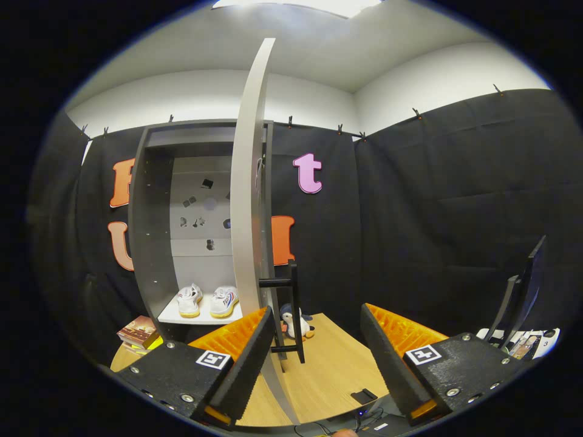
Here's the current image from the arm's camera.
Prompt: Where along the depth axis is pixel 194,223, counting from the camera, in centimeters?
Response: 70.7 cm

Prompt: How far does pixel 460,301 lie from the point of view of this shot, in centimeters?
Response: 57.8 cm

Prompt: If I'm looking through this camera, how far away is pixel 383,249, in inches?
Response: 40.6 in

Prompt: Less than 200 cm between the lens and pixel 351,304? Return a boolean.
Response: true

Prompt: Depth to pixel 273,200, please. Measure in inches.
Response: 40.6 in

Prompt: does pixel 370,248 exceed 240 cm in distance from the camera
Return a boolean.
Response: false

